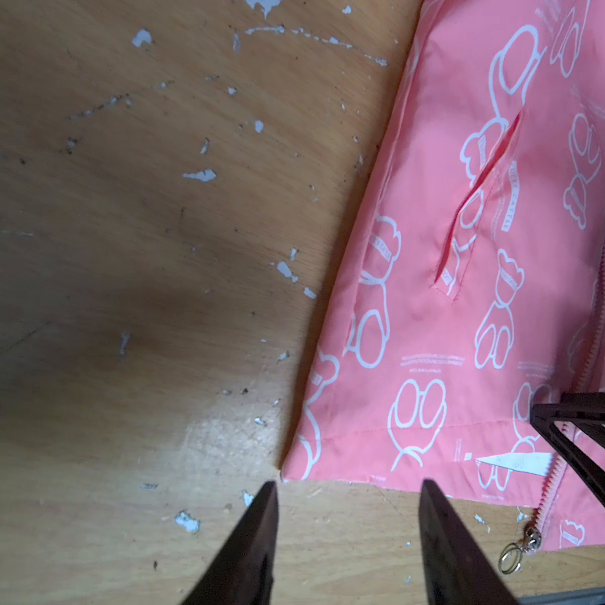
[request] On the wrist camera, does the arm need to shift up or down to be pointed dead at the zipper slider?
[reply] down
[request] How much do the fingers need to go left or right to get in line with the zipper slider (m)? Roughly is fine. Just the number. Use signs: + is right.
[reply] 0.13
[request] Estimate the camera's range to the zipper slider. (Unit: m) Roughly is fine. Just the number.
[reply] 0.25
